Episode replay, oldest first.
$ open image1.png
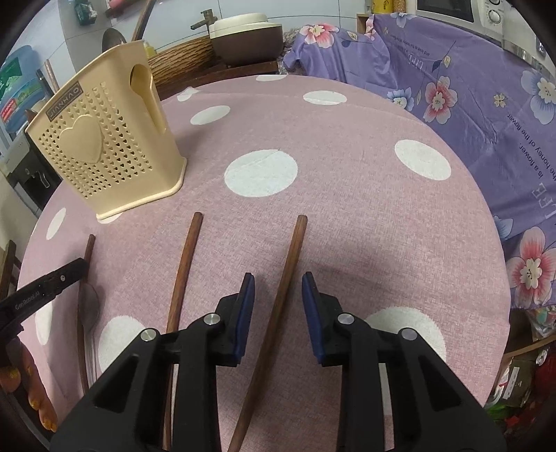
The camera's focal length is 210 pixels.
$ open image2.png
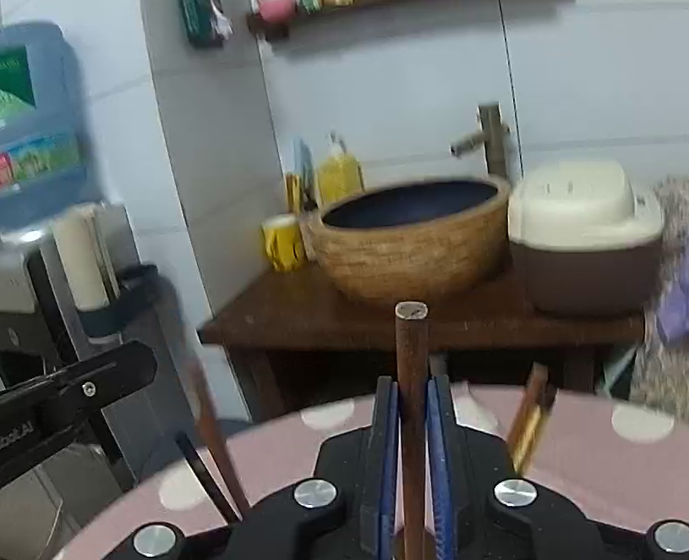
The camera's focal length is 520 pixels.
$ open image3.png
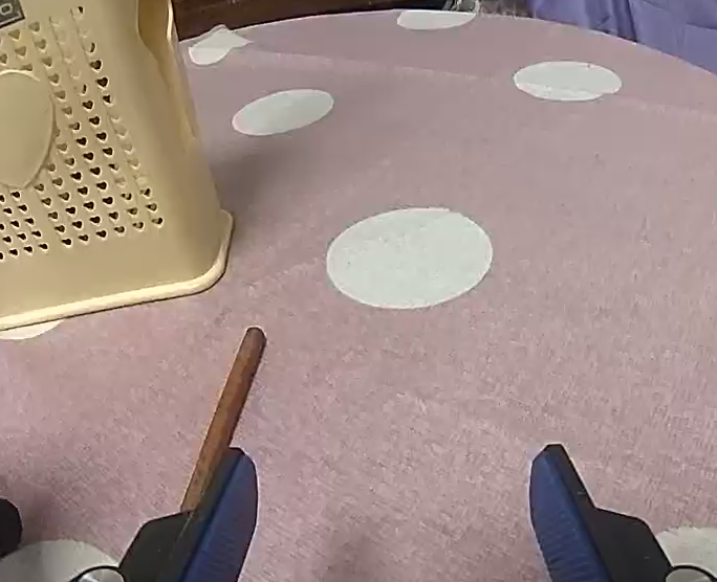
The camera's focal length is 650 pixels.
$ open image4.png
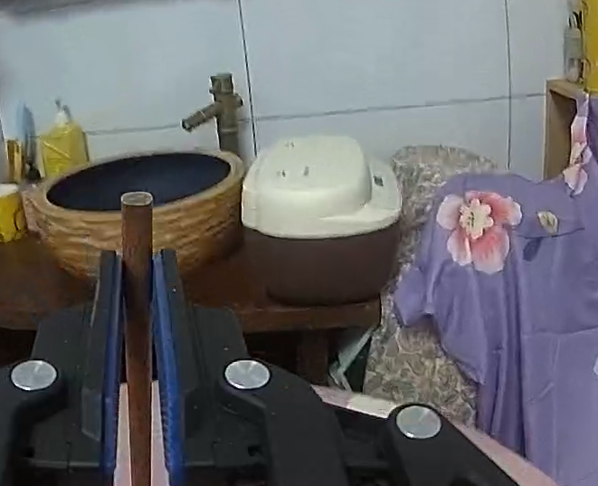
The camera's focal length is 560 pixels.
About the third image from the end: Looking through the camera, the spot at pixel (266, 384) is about 0.993 meters away.
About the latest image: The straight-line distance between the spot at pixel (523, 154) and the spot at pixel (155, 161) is 0.834 meters.
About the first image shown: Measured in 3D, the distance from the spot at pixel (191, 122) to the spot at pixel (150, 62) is 0.525 meters.
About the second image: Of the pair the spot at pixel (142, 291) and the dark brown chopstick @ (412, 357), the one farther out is the spot at pixel (142, 291).
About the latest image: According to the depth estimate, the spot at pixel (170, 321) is 0.095 meters from the camera.
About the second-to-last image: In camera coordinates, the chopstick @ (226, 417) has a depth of 0.213 meters.
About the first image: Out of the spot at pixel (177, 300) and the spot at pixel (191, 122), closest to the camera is the spot at pixel (177, 300).
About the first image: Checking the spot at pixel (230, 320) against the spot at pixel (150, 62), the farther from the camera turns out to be the spot at pixel (150, 62).
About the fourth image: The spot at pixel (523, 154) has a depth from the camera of 1.223 meters.
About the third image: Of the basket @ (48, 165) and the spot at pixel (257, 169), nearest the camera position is the basket @ (48, 165).
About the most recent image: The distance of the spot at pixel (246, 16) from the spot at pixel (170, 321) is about 1.086 meters.
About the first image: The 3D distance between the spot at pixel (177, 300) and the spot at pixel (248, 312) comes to 0.066 meters.
